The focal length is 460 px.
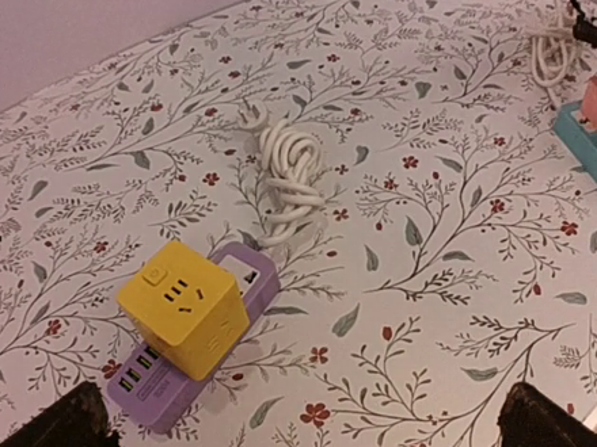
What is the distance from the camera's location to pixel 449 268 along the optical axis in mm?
370

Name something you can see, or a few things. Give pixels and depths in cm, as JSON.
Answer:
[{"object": "purple plastic power strip", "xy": [250, 270], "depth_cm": 35.3}, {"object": "yellow cube adapter", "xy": [182, 310], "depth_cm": 26.8}]

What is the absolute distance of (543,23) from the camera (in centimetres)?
58.8

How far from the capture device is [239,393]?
1.068 feet

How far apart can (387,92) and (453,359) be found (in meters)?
0.314

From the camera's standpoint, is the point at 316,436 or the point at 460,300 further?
the point at 460,300

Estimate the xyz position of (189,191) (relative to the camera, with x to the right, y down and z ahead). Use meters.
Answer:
(-0.107, -0.030, 0.445)

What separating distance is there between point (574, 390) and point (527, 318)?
71 millimetres

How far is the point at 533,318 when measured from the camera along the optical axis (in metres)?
0.333

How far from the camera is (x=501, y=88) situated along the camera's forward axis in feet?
1.645

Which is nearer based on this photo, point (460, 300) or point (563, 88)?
point (460, 300)

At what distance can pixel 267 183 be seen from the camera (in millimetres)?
401

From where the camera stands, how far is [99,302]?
378 mm

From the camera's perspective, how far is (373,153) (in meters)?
0.455

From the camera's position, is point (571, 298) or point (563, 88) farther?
point (563, 88)

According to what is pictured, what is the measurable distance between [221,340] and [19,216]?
306mm

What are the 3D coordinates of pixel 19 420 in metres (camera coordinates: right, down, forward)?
(-0.229, 0.169, 0.314)

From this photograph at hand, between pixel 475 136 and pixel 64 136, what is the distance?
1.586 feet
